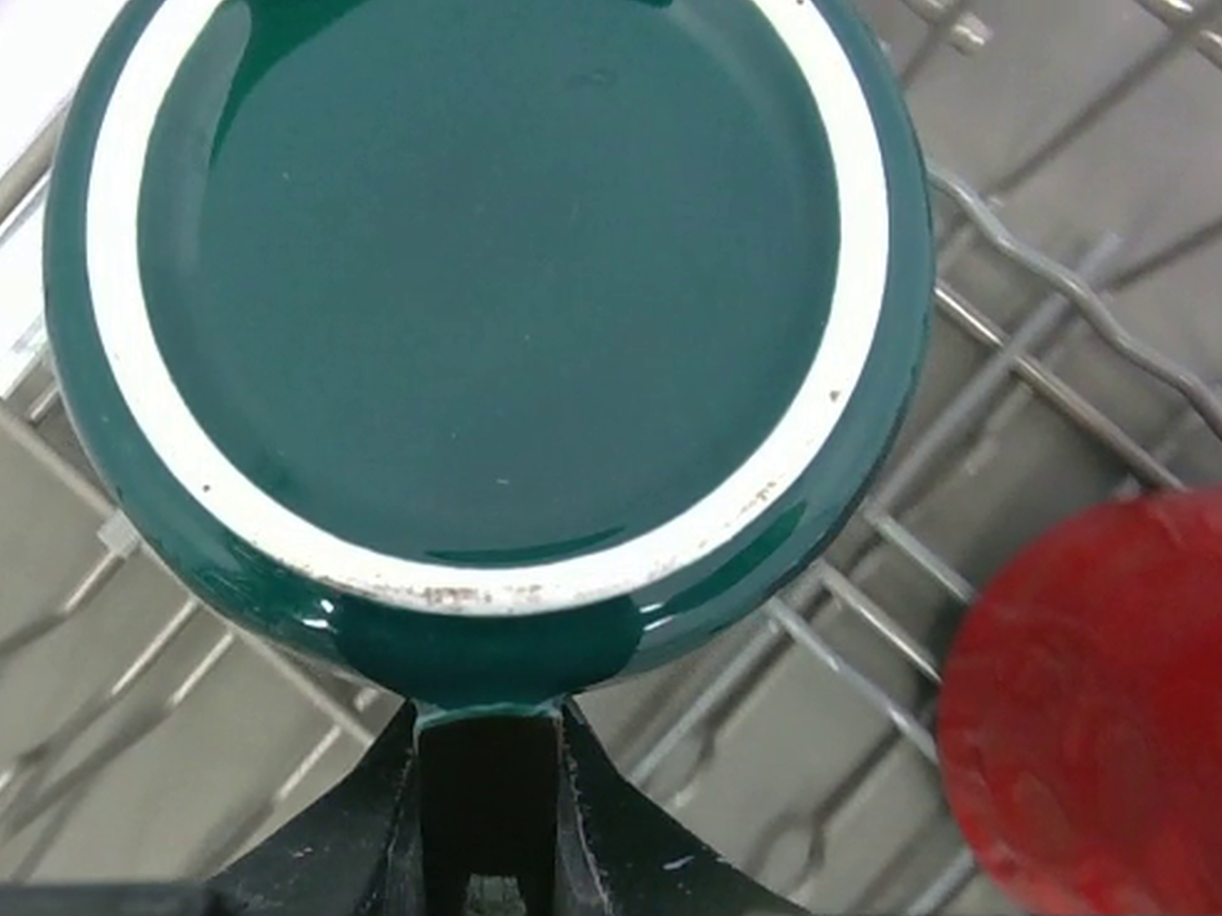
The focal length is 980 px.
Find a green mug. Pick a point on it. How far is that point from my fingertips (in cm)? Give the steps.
Where the fingertips would meet: pixel (491, 722), depth ≈ 14.9 cm
Green mug: pixel (486, 327), depth ≈ 9.3 cm
Ahead = object depth - fingertip depth = 9.3 - 14.9 = -5.6 cm
Right of the fingertips ≈ -0.1 cm
Down from the fingertips ≈ -4.5 cm
Total distance = √(ahead² + right² + down²) = √((-5.6)² + (-0.1)² + (-4.5)²) = 7.2 cm
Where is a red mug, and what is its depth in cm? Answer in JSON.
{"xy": [1106, 675], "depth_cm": 13.9}
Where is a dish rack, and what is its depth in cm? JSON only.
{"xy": [1088, 377], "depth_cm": 19.1}
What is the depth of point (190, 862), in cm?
19.6
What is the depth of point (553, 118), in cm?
9.4
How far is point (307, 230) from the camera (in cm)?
9.3
